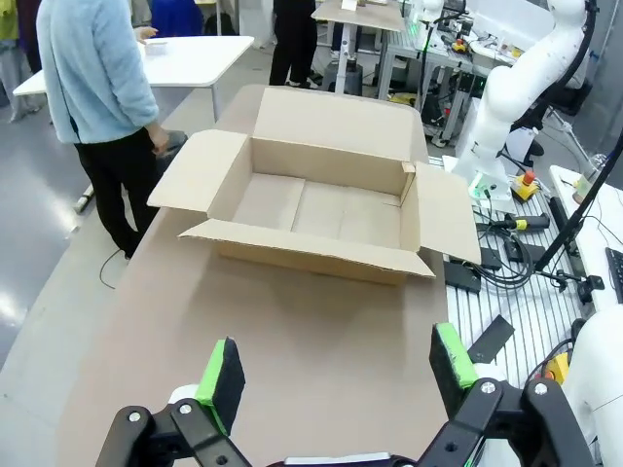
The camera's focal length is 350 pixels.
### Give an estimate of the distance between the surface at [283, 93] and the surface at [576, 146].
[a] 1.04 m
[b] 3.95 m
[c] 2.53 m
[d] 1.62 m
[b]

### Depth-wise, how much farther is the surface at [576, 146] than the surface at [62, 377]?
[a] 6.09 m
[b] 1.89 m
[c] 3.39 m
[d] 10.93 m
[b]

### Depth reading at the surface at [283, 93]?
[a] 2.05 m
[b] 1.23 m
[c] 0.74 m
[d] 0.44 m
[c]

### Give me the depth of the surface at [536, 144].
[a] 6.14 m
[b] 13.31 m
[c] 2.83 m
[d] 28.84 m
[c]

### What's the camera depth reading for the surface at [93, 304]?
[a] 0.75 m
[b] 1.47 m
[b]

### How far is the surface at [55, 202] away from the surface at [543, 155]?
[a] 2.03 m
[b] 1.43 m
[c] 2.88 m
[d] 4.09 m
[d]

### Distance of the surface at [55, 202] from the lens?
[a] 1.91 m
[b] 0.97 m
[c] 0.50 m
[a]

